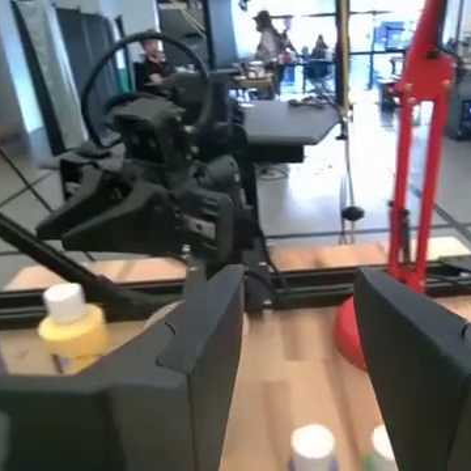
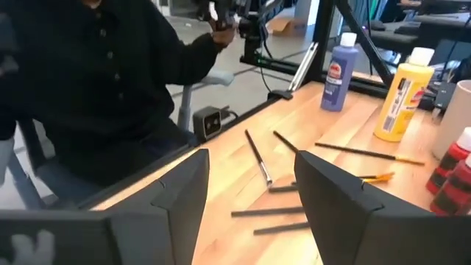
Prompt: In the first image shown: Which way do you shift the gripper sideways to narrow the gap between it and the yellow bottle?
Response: left

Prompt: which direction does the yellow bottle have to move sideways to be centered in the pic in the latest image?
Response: left

